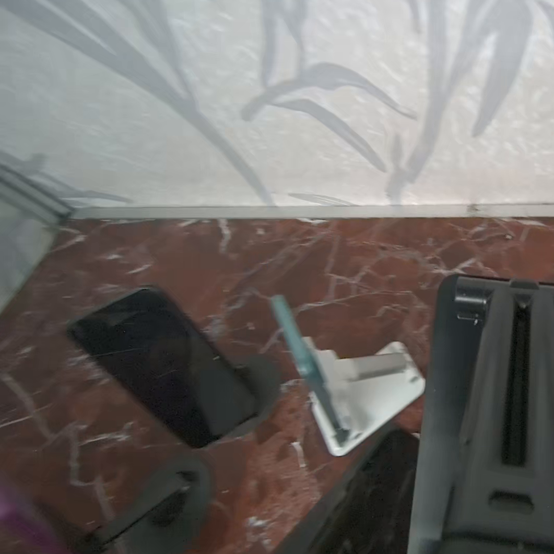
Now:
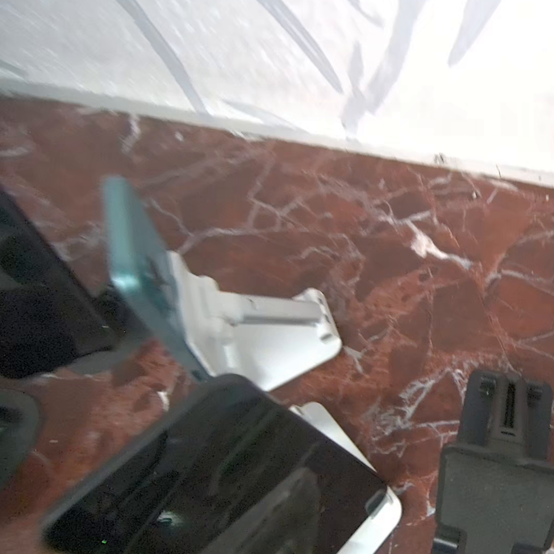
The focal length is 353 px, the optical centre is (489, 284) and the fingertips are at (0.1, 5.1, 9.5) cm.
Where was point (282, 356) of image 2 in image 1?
[383, 400]
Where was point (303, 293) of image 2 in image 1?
[388, 346]
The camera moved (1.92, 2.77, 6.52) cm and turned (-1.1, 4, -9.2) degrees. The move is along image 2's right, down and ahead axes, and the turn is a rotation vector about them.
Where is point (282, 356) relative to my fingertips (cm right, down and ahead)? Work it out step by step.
In image 1: (383, 400)
Lens distortion: small
With the camera's turn undone = (383, 400) rotated by (1.1, -4, 9.2) degrees = (339, 375)
Shift in x = 339 − 282 = 57 px
Pixels from centre = 339 − 489 = -150 px
Depth = (focal length × move right − pixels from centre × move ahead) ÷ shift = (353 × 1.92 − (-150) × 6.52) ÷ 57 = (677.76 − (-978)) ÷ 57 = 1655.76 ÷ 57 = 29.0 cm
Right of the camera ≈ -17.0 cm
Down from the camera ≈ 5.5 cm
From the fingertips = (right, down, depth) − fingertips = (-17.0, 5.5, 29.0) − (0.1, 5.1, 9.5) = (-17.1, 0.4, 19.5) cm
Between the fingers? no
